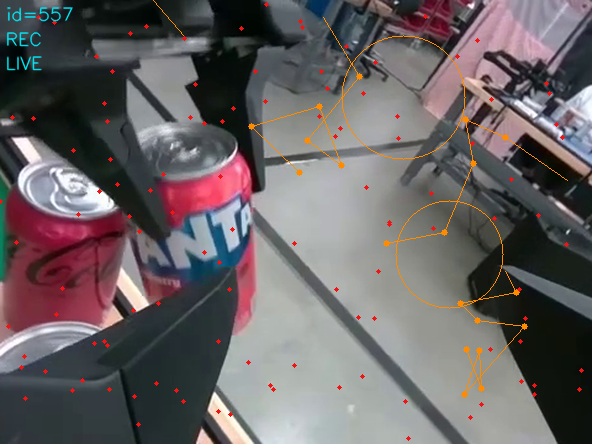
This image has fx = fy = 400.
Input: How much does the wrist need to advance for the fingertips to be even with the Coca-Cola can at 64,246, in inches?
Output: 4.1
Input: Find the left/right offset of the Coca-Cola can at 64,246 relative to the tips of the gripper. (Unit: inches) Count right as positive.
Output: -6.3
